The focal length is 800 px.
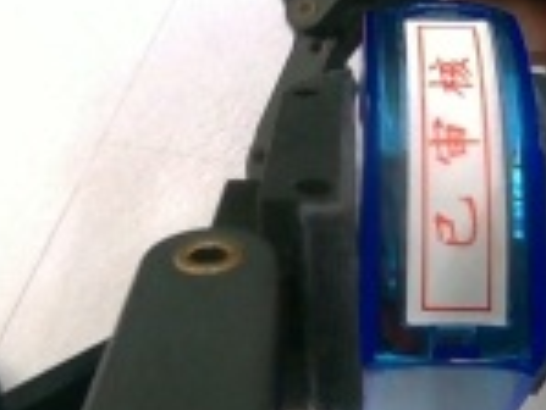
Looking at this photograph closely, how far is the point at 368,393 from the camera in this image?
10.2 cm

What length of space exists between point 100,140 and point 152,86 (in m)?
0.042

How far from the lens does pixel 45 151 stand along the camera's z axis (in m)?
0.345

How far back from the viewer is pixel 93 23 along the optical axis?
40.9 cm

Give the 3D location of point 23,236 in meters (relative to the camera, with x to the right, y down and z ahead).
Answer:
(-0.092, 0.012, 0.313)

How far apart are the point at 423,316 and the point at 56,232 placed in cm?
24.1

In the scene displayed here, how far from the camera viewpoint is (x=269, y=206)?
0.287 ft

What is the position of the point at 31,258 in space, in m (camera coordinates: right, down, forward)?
(-0.087, 0.020, 0.306)

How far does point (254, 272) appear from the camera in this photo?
0.078 meters

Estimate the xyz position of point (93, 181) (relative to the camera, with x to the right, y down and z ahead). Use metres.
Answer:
(-0.071, -0.009, 0.334)

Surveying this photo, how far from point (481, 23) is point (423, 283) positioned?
0.040 m

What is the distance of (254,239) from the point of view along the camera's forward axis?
3.27 inches

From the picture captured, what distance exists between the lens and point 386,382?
0.099m

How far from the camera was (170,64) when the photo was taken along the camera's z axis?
389 millimetres

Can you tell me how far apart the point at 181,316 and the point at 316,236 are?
19mm

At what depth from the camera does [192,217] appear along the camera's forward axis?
0.322 metres

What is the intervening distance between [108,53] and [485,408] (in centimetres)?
32.2
